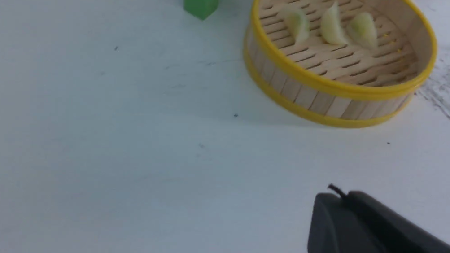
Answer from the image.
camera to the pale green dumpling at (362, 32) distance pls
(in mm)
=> 509
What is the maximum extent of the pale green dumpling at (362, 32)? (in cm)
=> 4.6
